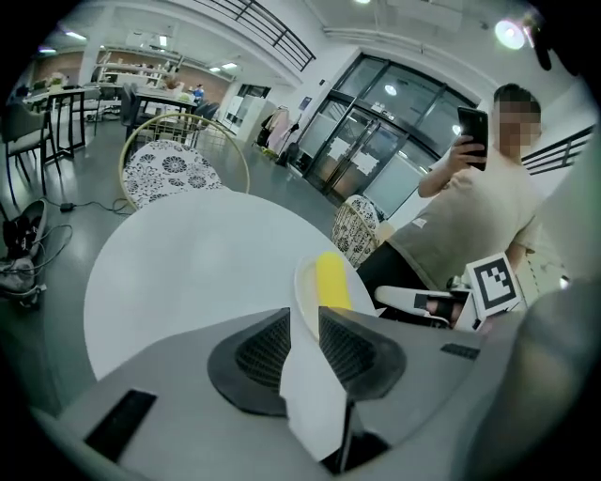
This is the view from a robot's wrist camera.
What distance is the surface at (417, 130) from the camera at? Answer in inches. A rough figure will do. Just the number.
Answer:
91
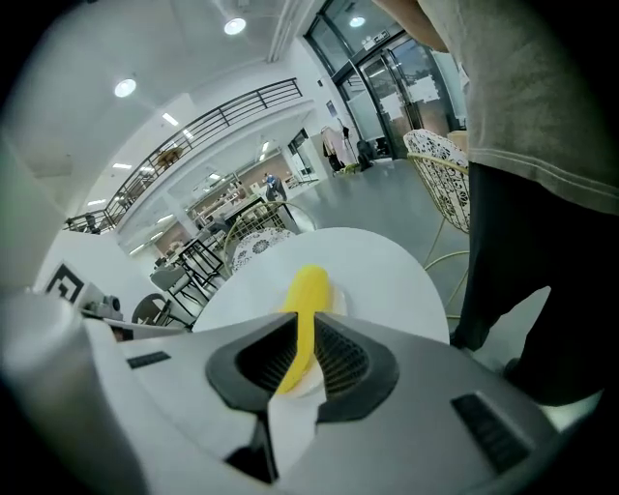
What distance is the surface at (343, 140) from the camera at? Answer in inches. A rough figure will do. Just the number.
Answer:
131
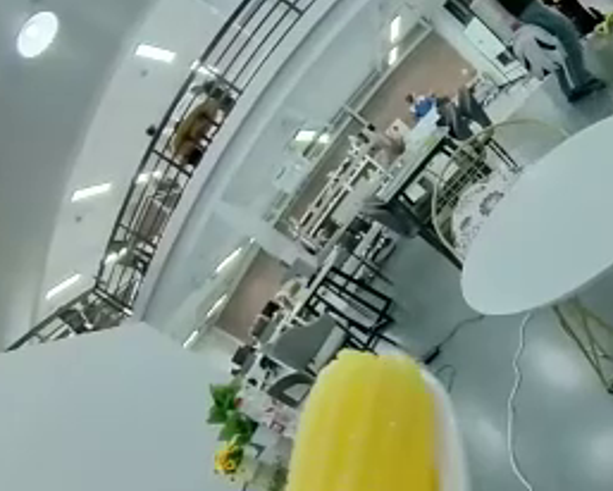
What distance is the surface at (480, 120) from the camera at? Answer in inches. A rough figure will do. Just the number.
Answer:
98
